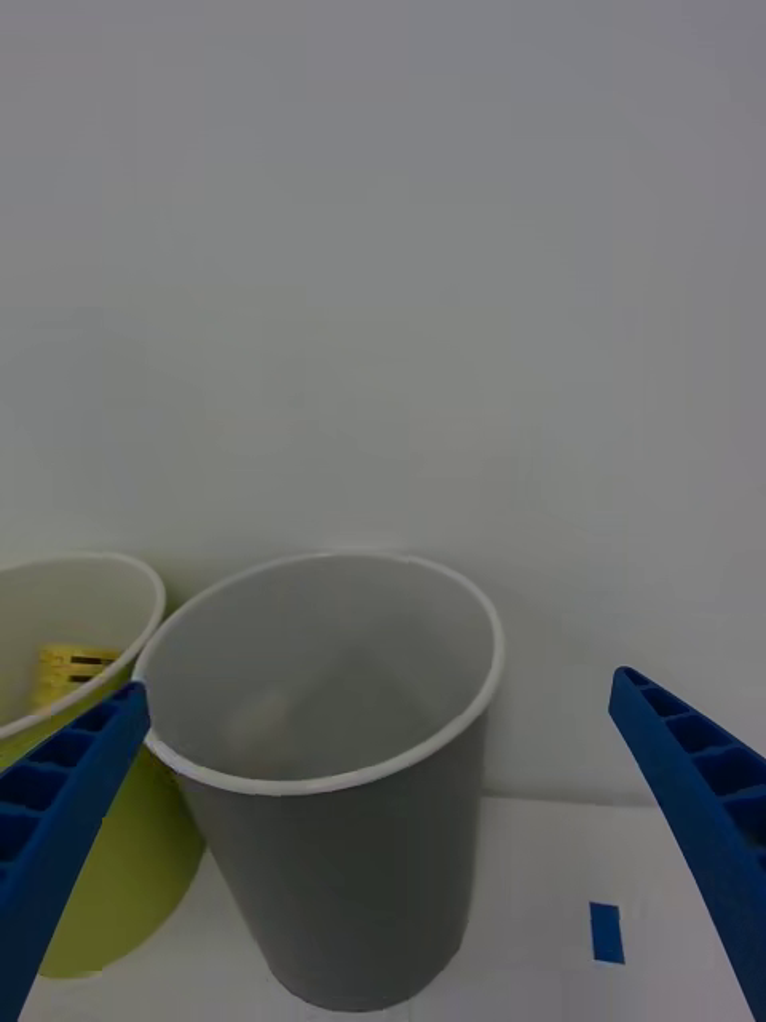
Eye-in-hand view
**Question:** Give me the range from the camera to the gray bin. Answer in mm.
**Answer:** Around 272 mm.

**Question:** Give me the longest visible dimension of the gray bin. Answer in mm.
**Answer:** Around 283 mm.

